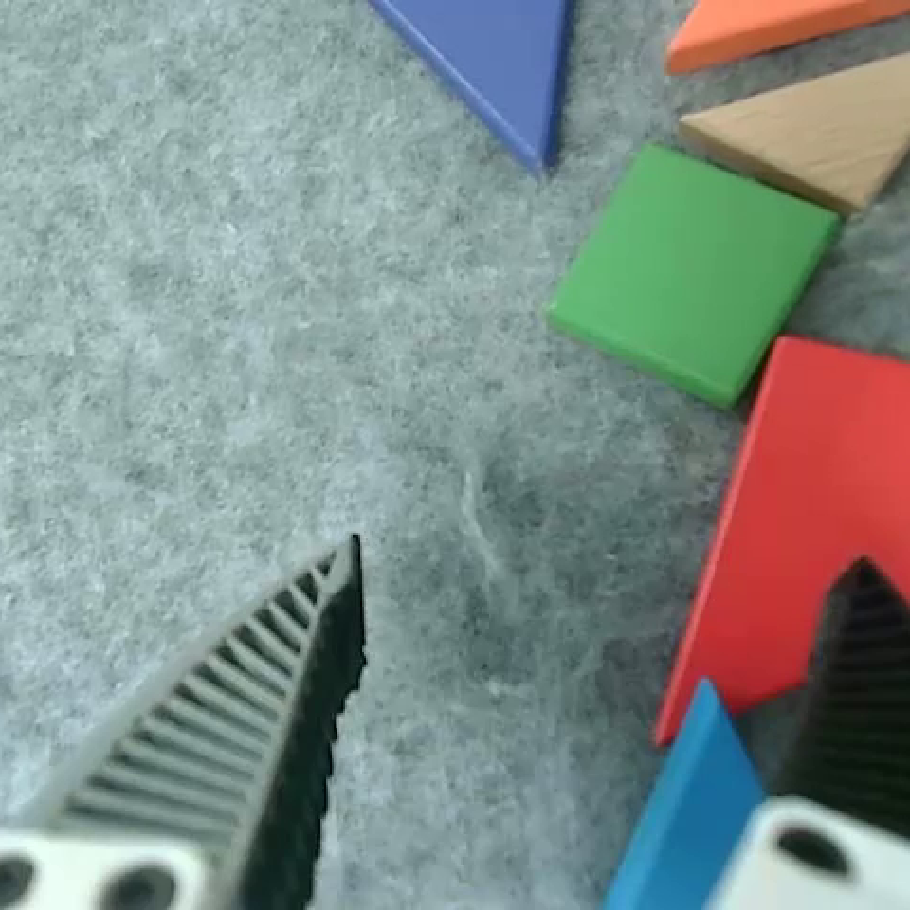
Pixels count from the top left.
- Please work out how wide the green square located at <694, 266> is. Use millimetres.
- About 34 millimetres across.
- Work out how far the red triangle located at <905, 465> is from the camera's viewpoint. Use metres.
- Depth: 0.13 metres.
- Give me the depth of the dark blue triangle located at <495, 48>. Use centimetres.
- Roughly 16 centimetres from the viewpoint.
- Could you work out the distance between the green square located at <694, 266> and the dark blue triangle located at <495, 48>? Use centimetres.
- Somewhere around 6 centimetres.
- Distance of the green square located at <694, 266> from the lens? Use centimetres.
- It's roughly 14 centimetres from the lens.
